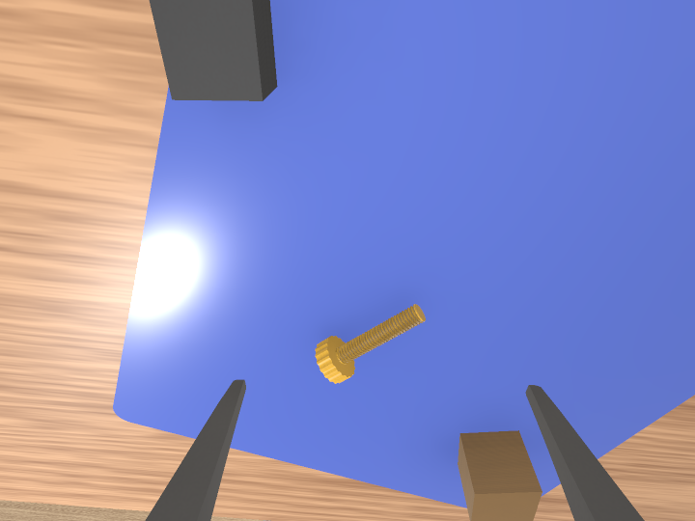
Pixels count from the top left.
Nearer to camera: the cube located at (497, 477), or the spot at (234, 266)? Reply in plain English. -> The closer one is the spot at (234, 266).
Need to know the nearer one: the bolt located at (341, 355) or the block located at (216, 48). Reply in plain English. -> It looks like the block is nearer.
I'd like the distance from the camera to the spot at (49, 402). Reply in plain English. -> Depth: 202 mm.
